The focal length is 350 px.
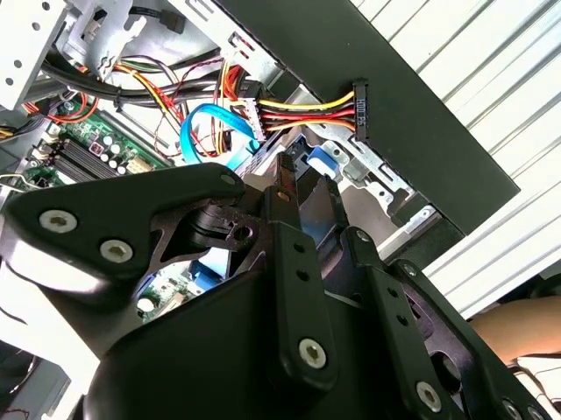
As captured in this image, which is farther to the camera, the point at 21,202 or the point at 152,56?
the point at 152,56

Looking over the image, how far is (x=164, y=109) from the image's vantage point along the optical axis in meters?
0.25

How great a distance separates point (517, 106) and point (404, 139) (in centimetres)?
24.8

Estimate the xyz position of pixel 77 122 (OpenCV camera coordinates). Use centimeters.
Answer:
(-18.5, -7.9, 31.5)

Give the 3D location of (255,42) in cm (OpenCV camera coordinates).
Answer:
(-1.0, -7.1, 14.8)

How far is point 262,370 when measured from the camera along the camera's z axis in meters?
0.07

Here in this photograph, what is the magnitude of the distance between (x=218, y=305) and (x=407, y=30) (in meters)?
0.31

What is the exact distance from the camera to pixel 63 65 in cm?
22.7

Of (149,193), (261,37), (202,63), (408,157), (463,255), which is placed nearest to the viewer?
(149,193)

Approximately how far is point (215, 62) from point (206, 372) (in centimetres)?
28.5

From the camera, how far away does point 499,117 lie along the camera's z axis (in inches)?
13.25

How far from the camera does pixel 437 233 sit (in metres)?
0.19

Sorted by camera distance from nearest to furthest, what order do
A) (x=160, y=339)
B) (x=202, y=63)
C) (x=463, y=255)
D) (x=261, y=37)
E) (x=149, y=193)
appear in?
1. (x=160, y=339)
2. (x=149, y=193)
3. (x=261, y=37)
4. (x=202, y=63)
5. (x=463, y=255)

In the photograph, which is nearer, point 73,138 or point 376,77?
point 376,77

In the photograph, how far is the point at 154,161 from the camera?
33.4 centimetres

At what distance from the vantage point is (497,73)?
1.043 ft

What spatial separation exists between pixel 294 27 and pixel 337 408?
136 mm

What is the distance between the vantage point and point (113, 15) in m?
0.24

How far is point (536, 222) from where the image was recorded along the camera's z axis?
0.39 meters

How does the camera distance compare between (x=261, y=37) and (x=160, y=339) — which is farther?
(x=261, y=37)

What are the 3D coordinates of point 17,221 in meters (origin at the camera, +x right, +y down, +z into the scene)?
(-0.048, 0.002, 0.063)

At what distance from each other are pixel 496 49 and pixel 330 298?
329 millimetres

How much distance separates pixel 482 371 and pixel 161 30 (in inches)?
12.70
